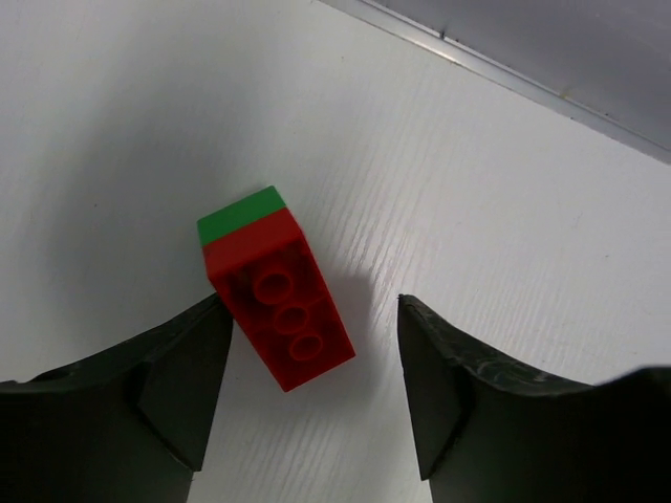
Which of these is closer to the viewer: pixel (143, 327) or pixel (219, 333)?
Pixel (219, 333).
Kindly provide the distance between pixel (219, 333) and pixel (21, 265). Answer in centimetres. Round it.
Roughly 9 cm in a straight line.
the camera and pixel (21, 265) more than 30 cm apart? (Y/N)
N
